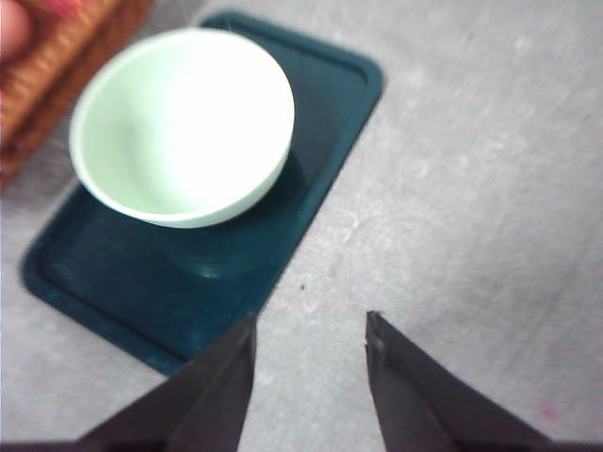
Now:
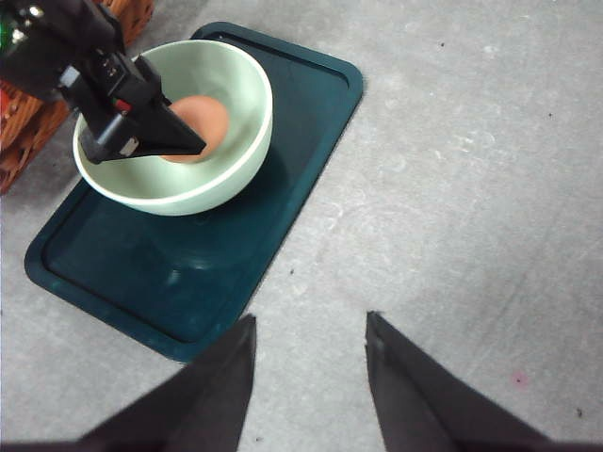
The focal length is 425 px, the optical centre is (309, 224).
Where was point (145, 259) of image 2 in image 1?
[146, 270]
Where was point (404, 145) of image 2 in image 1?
[426, 149]
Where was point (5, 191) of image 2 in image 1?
[1, 193]
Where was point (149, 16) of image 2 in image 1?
[153, 6]
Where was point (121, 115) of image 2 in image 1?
moved
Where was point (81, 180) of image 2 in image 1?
[79, 183]
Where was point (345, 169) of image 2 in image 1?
[361, 175]
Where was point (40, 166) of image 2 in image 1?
[38, 166]
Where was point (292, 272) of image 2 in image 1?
[303, 287]
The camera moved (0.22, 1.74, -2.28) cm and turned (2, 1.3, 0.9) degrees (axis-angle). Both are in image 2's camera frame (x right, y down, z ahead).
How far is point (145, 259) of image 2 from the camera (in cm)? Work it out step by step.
Match in image 1: (146, 270)
Lens distortion: small
With the camera's turn undone = (146, 270) rotated by (-2, -1.3, -0.9) degrees = (135, 288)
Parallax in y = 288 - 259 = 29 px
Pixels from centre = 288 - 224 = 64 px
Depth = (focal length * move down - pixels from centre * move ahead) / parallax = (425 * 1.74 - 64 * (-2.28)) / 29 = (739.5 - (-145.92)) / 29 = 885.42 / 29 = 30.5 cm
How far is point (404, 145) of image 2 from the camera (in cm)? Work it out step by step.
Match in image 1: (426, 149)
Lens distortion: small
With the camera's turn undone = (426, 149) rotated by (-2, -1.3, -0.9) degrees = (414, 163)
Parallax in y = 163 - 145 = 18 px
Pixels from centre = 163 - 224 = -61 px
Depth = (focal length * move down - pixels from centre * move ahead) / parallax = (425 * 1.74 - (-61) * (-2.28)) / 18 = (739.5 - 139.08) / 18 = 600.42 / 18 = 33.4 cm
